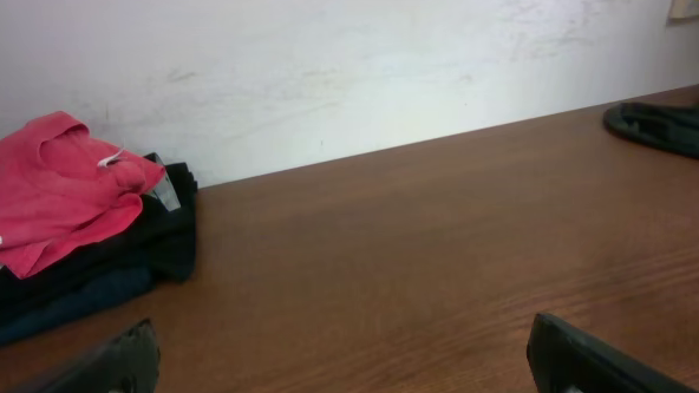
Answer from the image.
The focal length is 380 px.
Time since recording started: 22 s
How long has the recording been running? 22 seconds
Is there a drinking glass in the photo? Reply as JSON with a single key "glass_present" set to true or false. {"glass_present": false}
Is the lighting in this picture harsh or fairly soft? The lighting is fairly soft, with the wall bright and the lower part of the scene dimmer.
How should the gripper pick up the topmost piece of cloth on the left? Pinch a raised fold of it gently and lift slowly so the darker cloth underneath isn't dragged along.
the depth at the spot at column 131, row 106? 53 cm
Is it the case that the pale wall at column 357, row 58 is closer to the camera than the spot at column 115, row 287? no
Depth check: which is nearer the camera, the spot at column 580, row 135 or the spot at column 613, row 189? the spot at column 613, row 189
